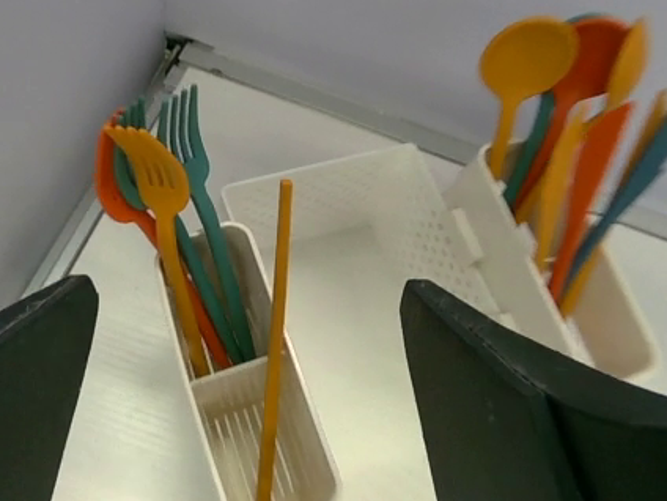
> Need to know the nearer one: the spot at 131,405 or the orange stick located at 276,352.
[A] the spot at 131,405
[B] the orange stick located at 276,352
B
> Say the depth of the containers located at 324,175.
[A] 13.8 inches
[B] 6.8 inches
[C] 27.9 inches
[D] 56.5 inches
A
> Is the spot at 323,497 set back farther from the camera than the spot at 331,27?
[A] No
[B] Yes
A
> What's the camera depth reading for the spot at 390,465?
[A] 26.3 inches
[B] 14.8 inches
B
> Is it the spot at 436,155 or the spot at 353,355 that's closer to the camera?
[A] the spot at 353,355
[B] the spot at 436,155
A
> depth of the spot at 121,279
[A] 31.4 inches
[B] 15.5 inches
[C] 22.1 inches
B
